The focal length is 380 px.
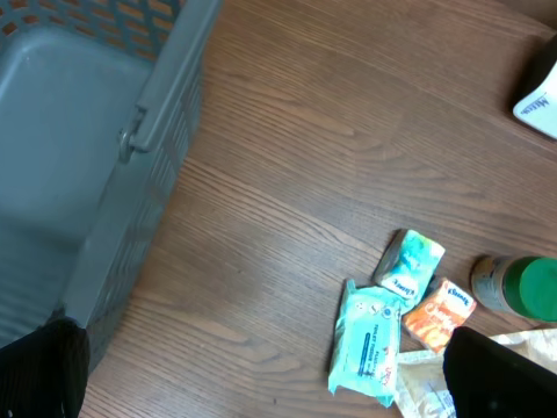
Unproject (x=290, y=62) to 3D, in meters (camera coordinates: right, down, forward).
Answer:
(0.015, -0.187, 0.481)

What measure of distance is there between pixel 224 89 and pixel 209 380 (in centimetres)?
34.8

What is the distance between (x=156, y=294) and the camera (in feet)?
1.43

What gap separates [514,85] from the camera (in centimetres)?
50.8

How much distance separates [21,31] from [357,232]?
0.45 meters

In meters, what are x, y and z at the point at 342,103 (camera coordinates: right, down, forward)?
(0.081, -0.133, 0.482)

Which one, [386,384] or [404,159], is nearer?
[386,384]

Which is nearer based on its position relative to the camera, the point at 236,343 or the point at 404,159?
the point at 236,343

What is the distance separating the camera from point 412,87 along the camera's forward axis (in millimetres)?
494

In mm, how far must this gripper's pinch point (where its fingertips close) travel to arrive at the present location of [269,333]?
365

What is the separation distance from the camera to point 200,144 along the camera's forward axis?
0.46m

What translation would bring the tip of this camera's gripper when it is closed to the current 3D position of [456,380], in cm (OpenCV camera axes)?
(4.8, 0.7, -0.3)

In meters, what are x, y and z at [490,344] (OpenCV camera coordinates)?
(0.046, 0.029, 0.083)

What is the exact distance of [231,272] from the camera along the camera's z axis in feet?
1.46

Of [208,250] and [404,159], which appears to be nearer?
[208,250]

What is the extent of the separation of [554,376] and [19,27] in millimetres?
526

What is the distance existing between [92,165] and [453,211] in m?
0.44

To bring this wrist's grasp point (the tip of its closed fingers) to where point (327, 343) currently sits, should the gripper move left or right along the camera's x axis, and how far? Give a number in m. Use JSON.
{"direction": "right", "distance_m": 0.063}

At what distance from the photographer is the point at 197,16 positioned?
0.18 meters

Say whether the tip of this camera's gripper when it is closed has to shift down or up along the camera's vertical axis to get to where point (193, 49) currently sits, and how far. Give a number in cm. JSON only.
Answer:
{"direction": "up", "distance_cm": 11.3}

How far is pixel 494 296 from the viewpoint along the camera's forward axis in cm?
42.9

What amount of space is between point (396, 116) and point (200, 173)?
0.26 meters

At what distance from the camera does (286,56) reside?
481 millimetres

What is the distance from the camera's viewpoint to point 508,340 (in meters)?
0.47

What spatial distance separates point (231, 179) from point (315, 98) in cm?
14.8
